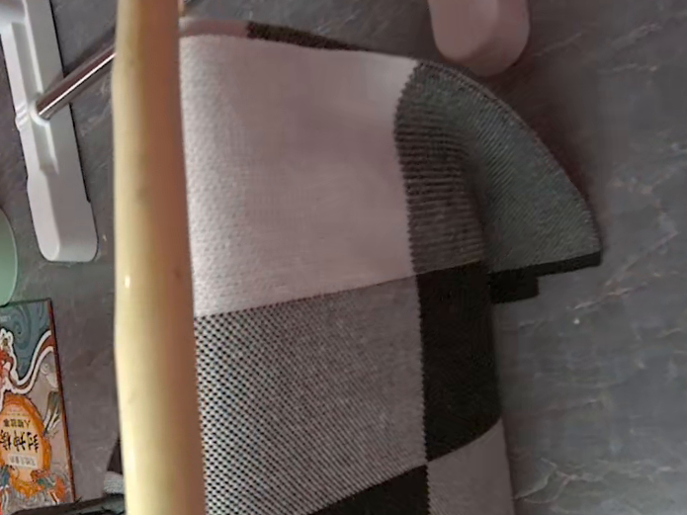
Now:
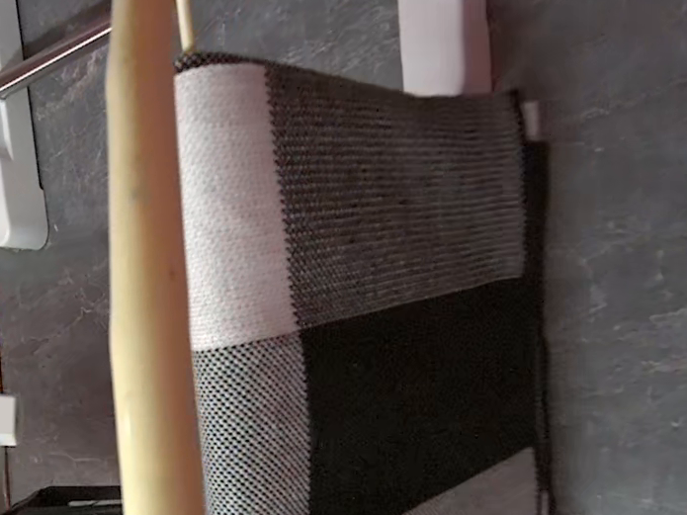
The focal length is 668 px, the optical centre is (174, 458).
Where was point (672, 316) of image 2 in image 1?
out of view
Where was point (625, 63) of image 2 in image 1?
out of view
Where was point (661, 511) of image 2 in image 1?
out of view
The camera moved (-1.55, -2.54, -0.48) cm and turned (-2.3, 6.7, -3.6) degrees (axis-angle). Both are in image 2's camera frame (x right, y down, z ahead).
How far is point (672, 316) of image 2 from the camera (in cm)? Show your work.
In image 1: out of view, so can't triangulate
Depth ≈ 33.1 cm
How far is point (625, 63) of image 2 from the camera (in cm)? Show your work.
In image 1: out of view, so can't triangulate
Depth ≈ 32.5 cm
